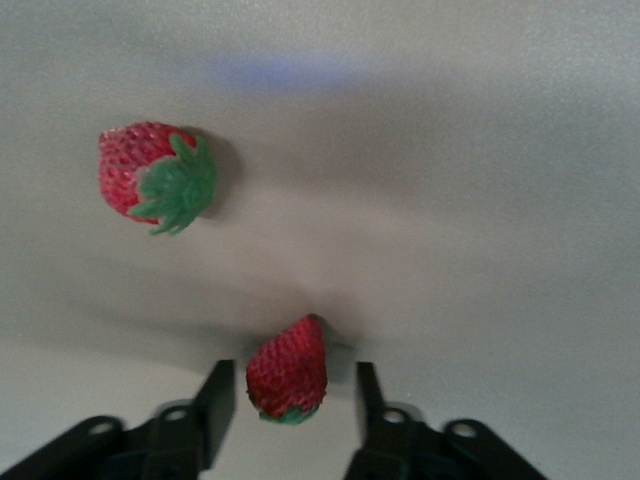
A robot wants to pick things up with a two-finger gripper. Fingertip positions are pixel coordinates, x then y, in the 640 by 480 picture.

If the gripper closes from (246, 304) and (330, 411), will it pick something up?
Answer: Yes

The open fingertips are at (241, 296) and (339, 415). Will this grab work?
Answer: Yes

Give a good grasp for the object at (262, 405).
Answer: [[223, 350], [354, 371]]

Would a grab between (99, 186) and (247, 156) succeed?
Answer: Yes

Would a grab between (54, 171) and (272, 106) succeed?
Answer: Yes

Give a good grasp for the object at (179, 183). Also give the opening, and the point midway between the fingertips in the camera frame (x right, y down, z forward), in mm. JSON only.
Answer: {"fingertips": [[101, 84], [224, 238]], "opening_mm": 57, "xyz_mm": [-49, -23, 121]}

